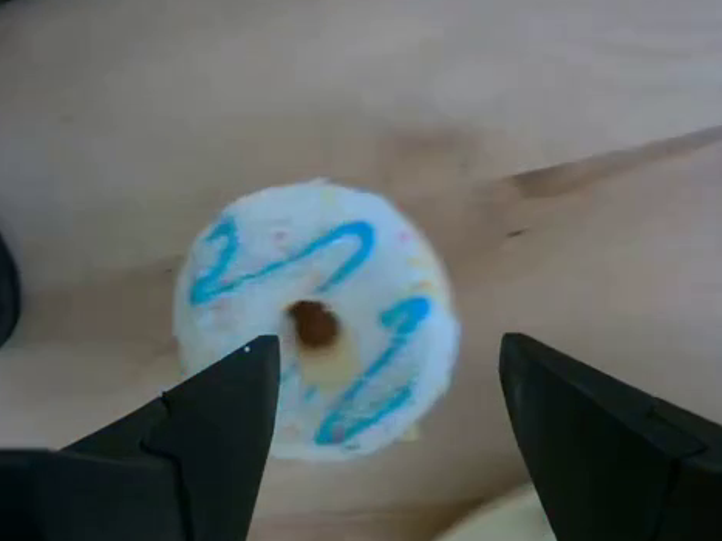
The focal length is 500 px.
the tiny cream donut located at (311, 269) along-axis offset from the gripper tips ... 26 mm
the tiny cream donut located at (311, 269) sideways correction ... 20 mm left
